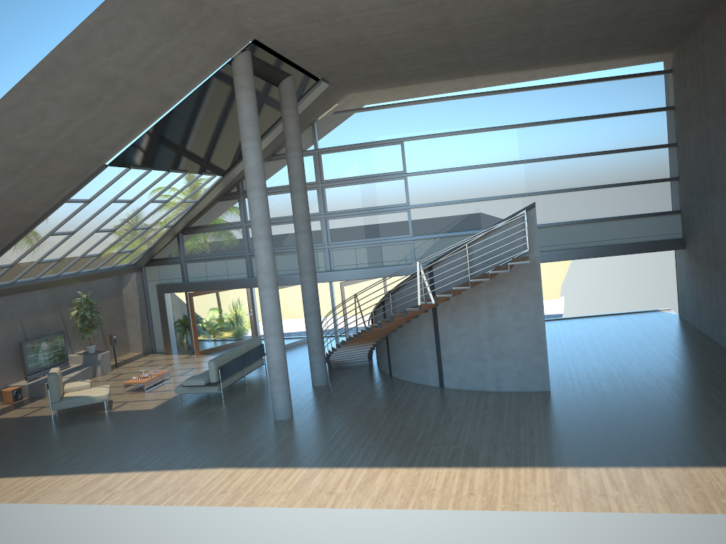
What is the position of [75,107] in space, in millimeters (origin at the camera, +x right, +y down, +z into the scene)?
(-4547, -2607, 9945)

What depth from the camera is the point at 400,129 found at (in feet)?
56.9

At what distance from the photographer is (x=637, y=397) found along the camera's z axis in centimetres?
1121

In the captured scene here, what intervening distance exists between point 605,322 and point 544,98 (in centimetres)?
654

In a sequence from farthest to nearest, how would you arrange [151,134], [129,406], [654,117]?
1. [654,117]
2. [129,406]
3. [151,134]

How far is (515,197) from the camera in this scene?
56.1 ft

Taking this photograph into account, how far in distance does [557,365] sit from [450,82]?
26.9 feet

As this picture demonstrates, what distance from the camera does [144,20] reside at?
354 inches

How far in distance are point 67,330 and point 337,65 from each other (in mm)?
11167

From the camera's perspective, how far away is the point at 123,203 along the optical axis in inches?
579

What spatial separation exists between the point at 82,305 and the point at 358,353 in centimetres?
836

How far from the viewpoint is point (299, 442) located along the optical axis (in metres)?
10.7

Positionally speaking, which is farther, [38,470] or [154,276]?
[154,276]

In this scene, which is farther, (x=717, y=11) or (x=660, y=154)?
(x=660, y=154)

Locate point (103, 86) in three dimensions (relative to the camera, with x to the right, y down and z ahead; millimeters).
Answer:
(-4078, -2921, 9868)

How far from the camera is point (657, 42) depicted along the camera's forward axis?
15.1m

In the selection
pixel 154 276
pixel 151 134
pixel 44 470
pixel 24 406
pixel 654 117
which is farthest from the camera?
pixel 154 276

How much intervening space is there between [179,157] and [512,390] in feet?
28.9

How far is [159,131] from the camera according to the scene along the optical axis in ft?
40.6

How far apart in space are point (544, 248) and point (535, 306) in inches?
224

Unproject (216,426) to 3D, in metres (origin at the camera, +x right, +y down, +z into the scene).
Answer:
(-2.81, 2.97, 12.05)

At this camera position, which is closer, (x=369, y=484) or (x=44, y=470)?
(x=369, y=484)

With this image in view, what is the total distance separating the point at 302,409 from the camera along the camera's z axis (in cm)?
1257
